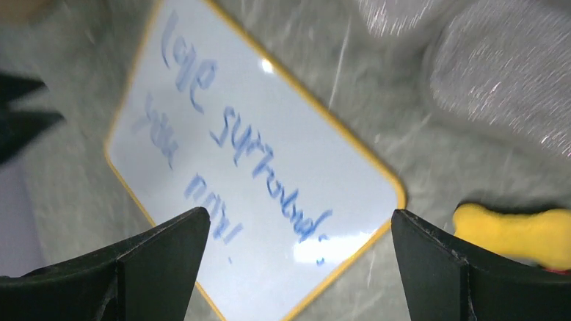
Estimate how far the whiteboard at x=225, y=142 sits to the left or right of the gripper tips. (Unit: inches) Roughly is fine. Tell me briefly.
3 inches to the left, more or less.
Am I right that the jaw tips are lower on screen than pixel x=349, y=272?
No.
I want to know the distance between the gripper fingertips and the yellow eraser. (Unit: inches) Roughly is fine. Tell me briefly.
6 inches from the fingertips.
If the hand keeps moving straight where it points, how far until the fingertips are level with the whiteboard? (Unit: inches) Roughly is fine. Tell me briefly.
Estimated 6 inches.
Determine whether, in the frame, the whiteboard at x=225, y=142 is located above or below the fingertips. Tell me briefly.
The whiteboard at x=225, y=142 appears above the fingertips in the frame.
